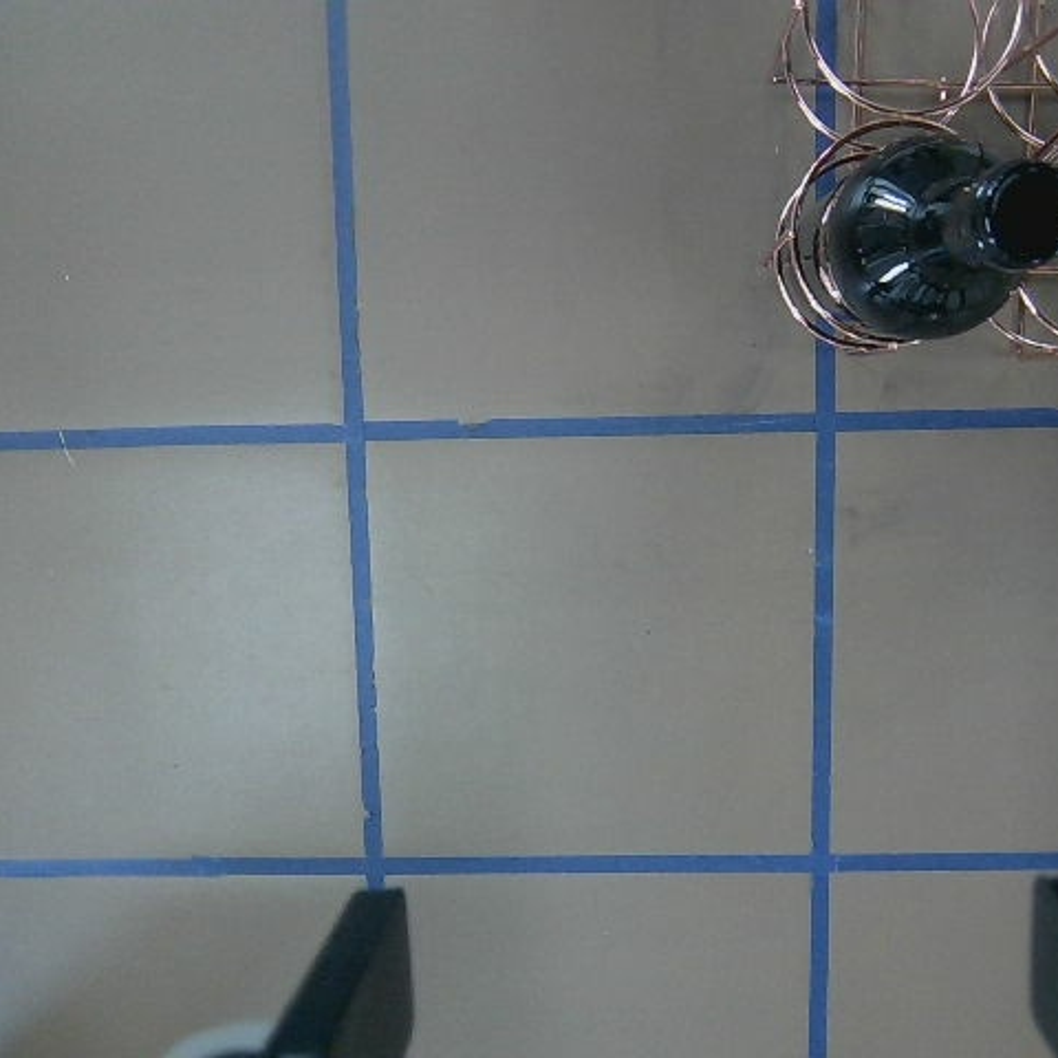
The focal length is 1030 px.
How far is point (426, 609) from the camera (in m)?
0.549
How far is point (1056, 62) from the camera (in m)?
0.505
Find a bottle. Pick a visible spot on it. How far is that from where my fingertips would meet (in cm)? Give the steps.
Where the fingertips would meet: pixel (712, 898), depth ~ 16.0 cm
Bottle: pixel (924, 241), depth ~ 33.6 cm
Ahead = object depth - fingertip depth = 33.6 - 16.0 = 17.6 cm
Right of the fingertips ~ 8.2 cm
Down from the fingertips ~ -15.2 cm
Distance = sqrt(ahead**2 + right**2 + down**2) = sqrt(17.6**2 + 8.2**2 + (-15.2)**2) = 24.7 cm
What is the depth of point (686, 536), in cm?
54.0
